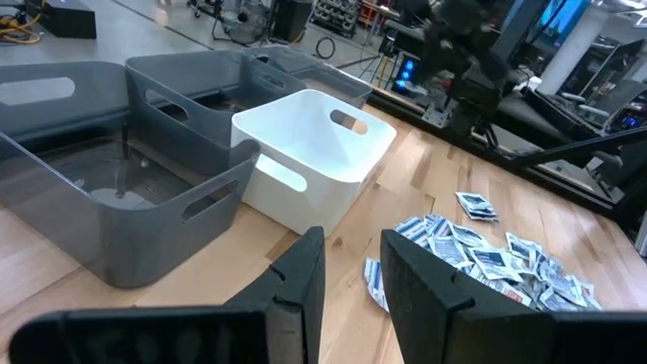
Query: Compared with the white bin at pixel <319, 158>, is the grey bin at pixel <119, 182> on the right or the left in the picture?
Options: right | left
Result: left
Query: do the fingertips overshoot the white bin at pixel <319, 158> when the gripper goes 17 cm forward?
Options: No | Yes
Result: No
